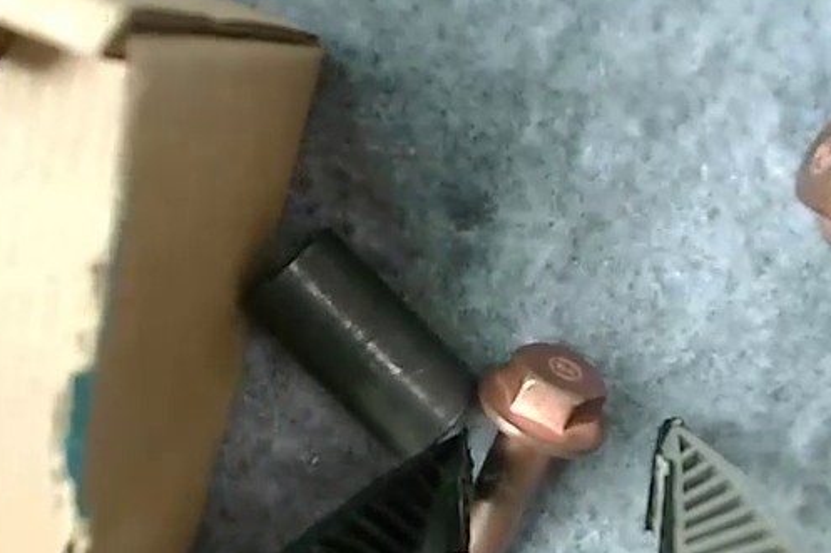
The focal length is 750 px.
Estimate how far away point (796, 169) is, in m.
0.109
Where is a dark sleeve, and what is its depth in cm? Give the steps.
Pixel: (355, 343)
Opposite edges: (283, 264), (448, 430)
Apparent size = √((448 − 283)² + (430 − 264)²) = 234 px
Real size ≈ 3.4 cm
Depth = focal length × real size / apparent size = 750 × 3.4 / 234 = 10.9 cm
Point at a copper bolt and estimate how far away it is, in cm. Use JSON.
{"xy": [527, 441], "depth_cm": 11.5}
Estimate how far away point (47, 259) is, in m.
0.123
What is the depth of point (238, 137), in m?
0.088
